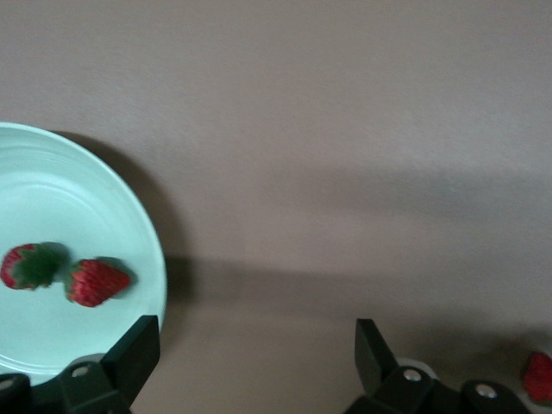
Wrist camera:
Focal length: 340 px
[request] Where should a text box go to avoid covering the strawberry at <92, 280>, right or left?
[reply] right
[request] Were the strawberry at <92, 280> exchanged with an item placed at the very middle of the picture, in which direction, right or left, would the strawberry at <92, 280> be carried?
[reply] right
